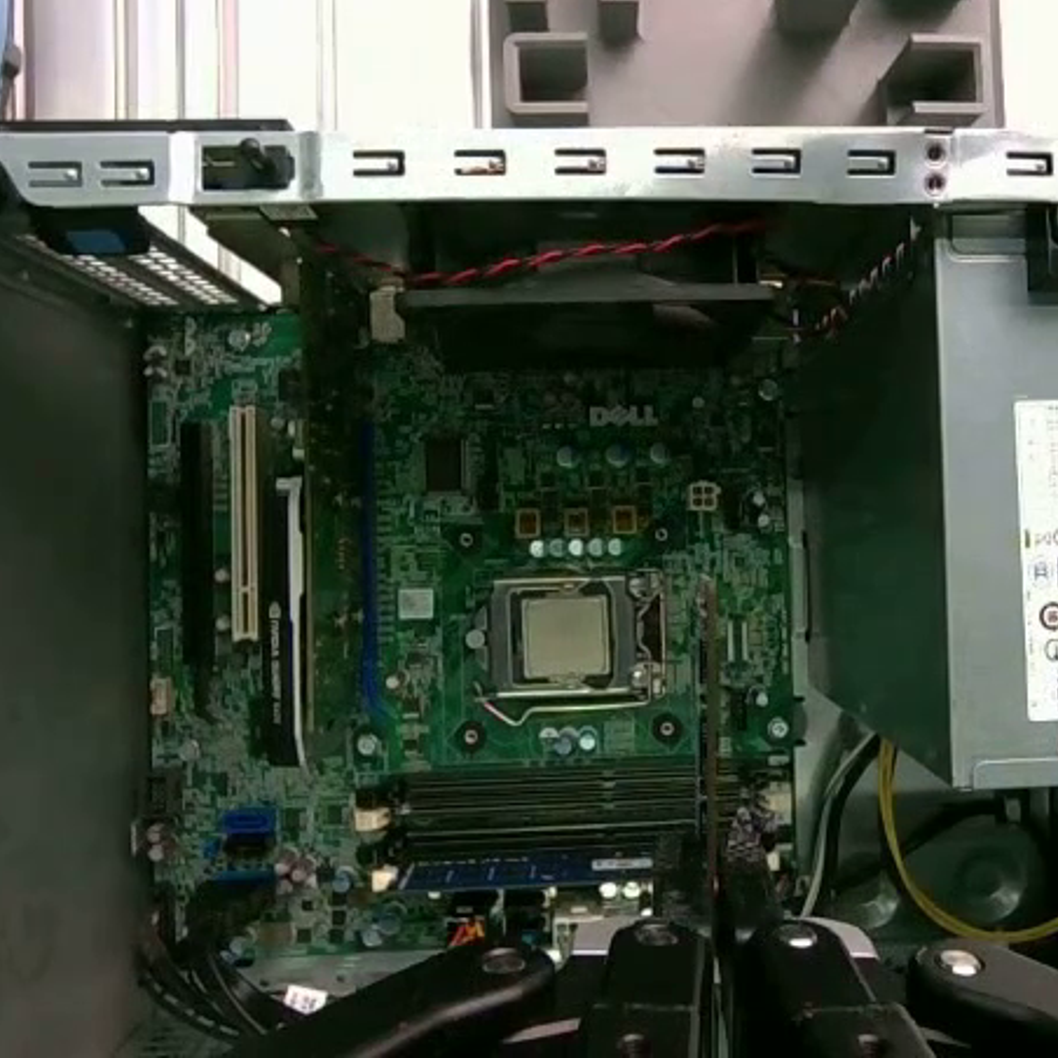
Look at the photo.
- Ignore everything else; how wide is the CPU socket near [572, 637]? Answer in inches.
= 2.6
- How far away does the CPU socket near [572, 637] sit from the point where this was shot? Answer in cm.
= 35.2
